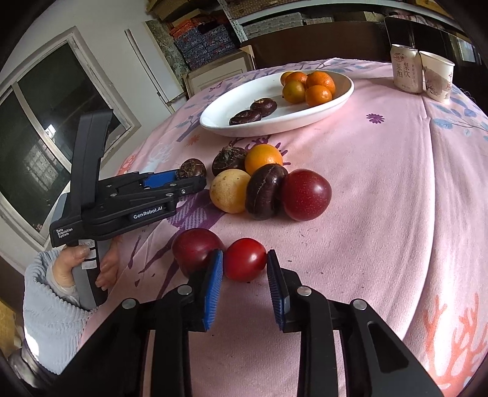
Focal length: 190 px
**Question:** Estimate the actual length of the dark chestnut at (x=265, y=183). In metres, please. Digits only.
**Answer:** 0.044

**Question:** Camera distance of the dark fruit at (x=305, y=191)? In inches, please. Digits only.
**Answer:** 4.7

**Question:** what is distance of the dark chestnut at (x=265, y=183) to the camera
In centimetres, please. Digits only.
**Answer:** 13.5

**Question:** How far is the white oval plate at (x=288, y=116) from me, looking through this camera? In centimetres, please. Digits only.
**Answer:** 17.5

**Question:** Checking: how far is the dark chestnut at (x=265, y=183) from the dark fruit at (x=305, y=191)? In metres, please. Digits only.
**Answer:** 0.030

